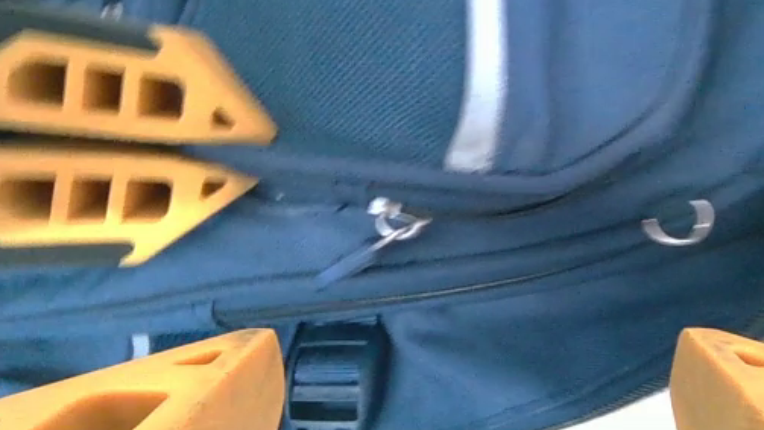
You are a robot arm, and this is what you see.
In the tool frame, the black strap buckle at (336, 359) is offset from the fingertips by 2 inches to the left, 3 inches down and 3 inches forward.
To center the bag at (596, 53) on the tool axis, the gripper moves 1 inch to the right and 1 inch up.
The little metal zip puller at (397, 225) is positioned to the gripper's left.
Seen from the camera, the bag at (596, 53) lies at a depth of 6 inches.
